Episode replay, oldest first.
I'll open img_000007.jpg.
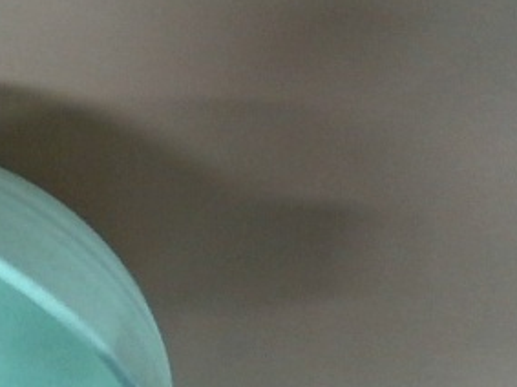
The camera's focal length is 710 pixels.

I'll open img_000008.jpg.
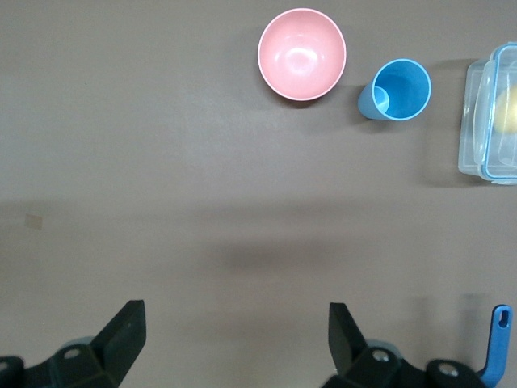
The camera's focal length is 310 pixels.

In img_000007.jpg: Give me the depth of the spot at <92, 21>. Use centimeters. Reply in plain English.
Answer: That's 16.0 centimetres.
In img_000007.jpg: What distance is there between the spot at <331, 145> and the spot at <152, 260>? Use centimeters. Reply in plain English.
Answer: Around 5.9 centimetres.
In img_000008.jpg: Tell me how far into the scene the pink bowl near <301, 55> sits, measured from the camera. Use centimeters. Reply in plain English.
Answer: Roughly 51.0 centimetres.
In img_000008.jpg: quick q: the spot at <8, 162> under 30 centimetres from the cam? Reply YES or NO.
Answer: NO.
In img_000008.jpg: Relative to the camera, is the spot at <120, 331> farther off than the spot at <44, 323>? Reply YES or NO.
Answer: NO.
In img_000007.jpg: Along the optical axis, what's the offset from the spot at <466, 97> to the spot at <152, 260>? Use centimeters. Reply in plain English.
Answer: By about 2.6 centimetres.
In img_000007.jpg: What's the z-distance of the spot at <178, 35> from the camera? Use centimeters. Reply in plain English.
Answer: About 16.2 centimetres.
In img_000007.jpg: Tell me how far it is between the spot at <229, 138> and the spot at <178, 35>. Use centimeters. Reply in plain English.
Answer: I get 2.8 centimetres.
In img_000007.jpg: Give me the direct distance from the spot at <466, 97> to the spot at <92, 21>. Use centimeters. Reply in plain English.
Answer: About 8.9 centimetres.
